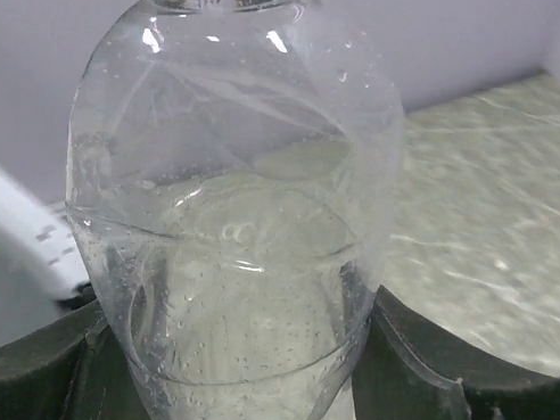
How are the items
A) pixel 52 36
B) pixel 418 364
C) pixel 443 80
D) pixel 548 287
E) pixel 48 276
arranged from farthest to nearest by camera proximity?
pixel 443 80
pixel 52 36
pixel 548 287
pixel 48 276
pixel 418 364

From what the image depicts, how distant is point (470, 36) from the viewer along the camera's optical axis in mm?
800

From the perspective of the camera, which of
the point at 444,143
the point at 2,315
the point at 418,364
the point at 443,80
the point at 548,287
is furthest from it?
the point at 443,80

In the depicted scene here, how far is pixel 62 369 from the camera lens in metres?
0.07

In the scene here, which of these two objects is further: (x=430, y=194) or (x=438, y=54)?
(x=438, y=54)

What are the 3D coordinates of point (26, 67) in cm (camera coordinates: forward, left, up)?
(66.3, 34.3, 19.3)

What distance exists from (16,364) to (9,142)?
76.6 centimetres

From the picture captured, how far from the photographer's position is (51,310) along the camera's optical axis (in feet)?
2.26

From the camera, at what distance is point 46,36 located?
0.64 metres

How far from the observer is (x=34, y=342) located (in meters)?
0.09

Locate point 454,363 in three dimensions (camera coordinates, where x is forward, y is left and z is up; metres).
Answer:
(0.076, -0.027, -0.024)

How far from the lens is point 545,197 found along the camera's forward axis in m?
0.68

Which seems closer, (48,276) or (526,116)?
(48,276)

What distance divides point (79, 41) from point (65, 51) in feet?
0.08

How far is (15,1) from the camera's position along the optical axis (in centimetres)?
60.1

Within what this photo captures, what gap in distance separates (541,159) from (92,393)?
0.77 m

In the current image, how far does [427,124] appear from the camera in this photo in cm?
81.8

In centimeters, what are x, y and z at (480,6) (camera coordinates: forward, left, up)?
(76.5, -31.1, 31.6)

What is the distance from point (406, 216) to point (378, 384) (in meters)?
0.63

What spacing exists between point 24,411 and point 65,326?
3.5 centimetres

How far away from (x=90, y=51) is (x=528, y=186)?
638 mm

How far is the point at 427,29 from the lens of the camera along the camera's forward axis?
2.519ft

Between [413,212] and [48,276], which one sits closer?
[48,276]
